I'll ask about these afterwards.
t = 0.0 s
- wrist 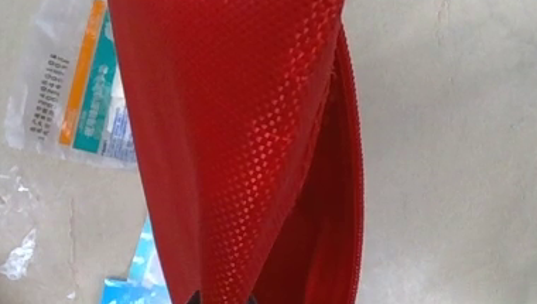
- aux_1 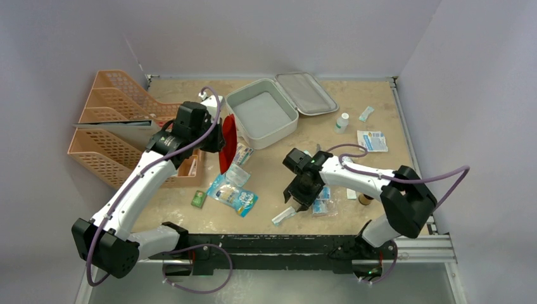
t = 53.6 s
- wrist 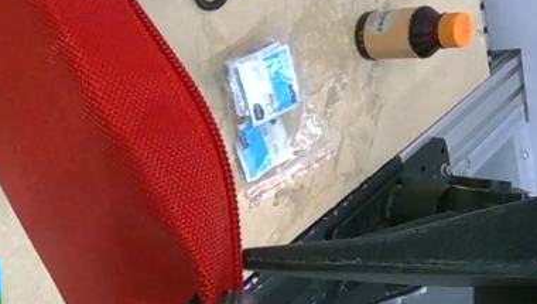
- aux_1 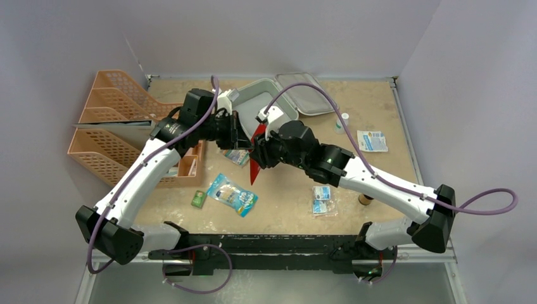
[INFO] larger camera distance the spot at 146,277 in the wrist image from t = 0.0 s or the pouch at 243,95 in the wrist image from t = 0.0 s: The spot at 146,277 in the wrist image from t = 0.0 s.
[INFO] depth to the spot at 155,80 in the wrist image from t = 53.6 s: 14 centimeters.
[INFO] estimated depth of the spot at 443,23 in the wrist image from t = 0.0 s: 38 centimeters.
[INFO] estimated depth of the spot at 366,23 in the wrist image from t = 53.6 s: 57 centimeters.
